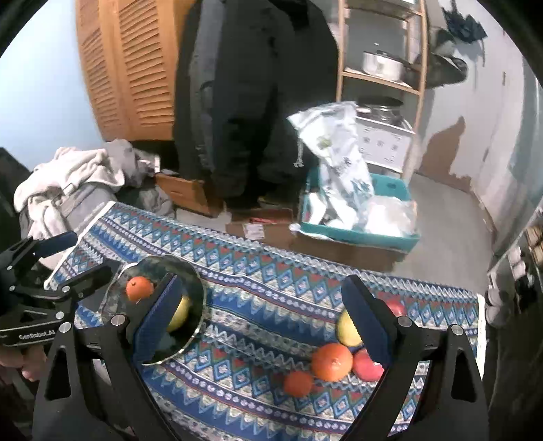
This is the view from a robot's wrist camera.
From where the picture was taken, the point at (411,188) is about 123.0 cm away.
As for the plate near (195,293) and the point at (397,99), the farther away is the point at (397,99).
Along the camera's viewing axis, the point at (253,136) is 57.8 cm out.
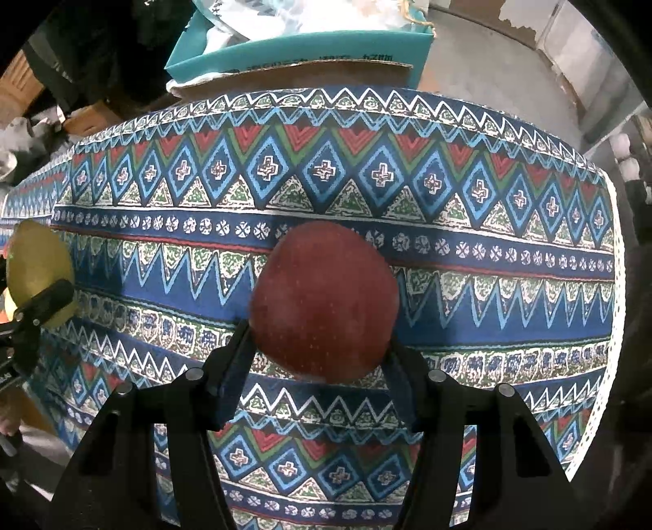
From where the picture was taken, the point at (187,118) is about 15.3 cm away.
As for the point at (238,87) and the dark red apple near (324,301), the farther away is the point at (238,87).
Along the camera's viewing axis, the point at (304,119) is 14.4 cm out.
